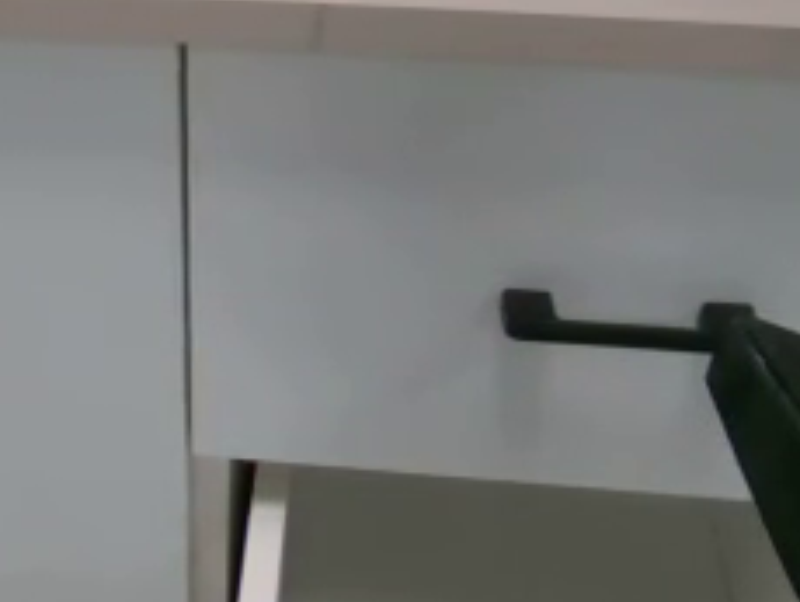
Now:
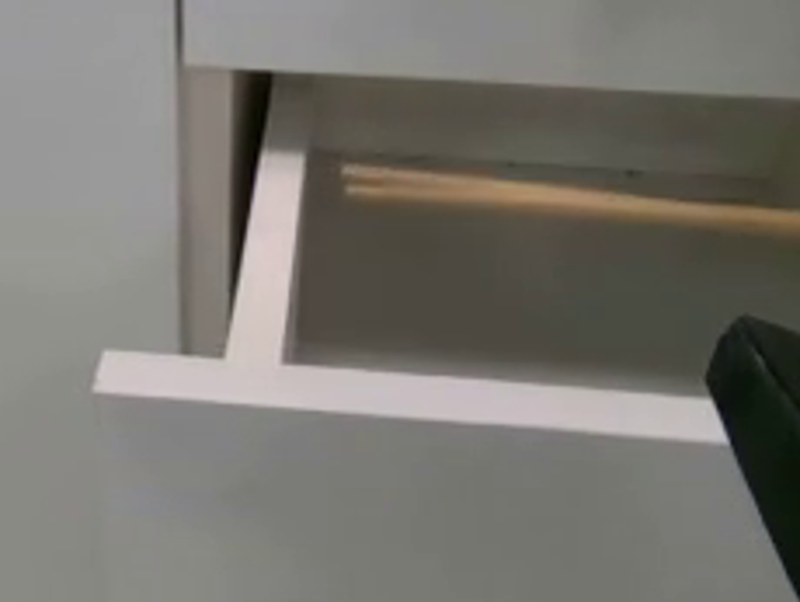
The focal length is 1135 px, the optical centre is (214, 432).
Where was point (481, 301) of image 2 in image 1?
[431, 554]
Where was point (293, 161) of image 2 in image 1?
[277, 513]
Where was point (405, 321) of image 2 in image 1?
[368, 575]
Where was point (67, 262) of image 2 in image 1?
[100, 573]
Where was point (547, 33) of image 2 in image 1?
[466, 454]
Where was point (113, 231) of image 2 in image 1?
[136, 556]
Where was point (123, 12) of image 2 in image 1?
[147, 428]
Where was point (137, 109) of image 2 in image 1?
[156, 485]
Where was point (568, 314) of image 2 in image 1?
[502, 567]
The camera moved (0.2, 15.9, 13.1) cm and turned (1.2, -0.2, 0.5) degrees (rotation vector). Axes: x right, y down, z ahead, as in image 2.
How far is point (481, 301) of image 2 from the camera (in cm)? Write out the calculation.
Match in image 1: (431, 554)
Lens distortion: small
With the camera's turn undone = (431, 554) rotated by (-1.2, 0.2, -0.5) degrees = (437, 576)
Disparity in y = 576 − 301 = 275 px
Pixels from centre = 576 − 432 = 144 px
Depth = (focal length × move down − pixels from centre × move ahead) / disparity = (1135 × 15.9 − 144 × 13.1) / 275 = (18046.5 − 1886.4) / 275 = 16160.1 / 275 = 58.8 cm
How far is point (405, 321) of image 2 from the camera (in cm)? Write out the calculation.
Match in image 1: (368, 575)
Lens distortion: small
With the camera's turn undone = (368, 575) rotated by (-1.2, 0.2, -0.5) degrees = (374, 598)
Disparity in y = 598 − 321 = 277 px
Pixels from centre = 598 − 432 = 166 px
Depth = (focal length × move down − pixels from centre × move ahead) / disparity = (1135 × 15.9 − 166 × 13.1) / 277 = (18046.5 − 2174.6) / 277 = 15871.9 / 277 = 57.3 cm
